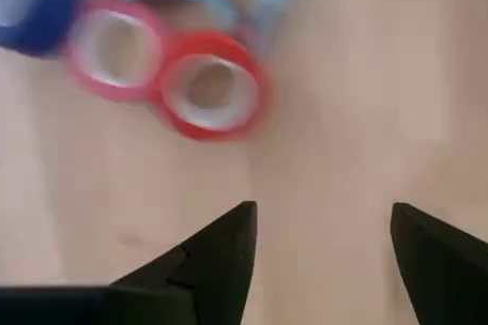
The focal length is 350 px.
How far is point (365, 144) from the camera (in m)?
0.234
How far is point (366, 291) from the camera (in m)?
0.251
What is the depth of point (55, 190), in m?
0.240
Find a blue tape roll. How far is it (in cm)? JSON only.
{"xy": [25, 6], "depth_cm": 18.1}
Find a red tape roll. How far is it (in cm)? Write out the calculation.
Pixel: (203, 48)
Opposite edges: (164, 64), (260, 112)
Size in pixels = sqrt((260 - 164)^2 + (112 - 64)^2) = 107 px
Real size: about 6.1 cm
Depth = focal length * real size / size in pixels = 350 * 6.1 / 107 = 20.0 cm
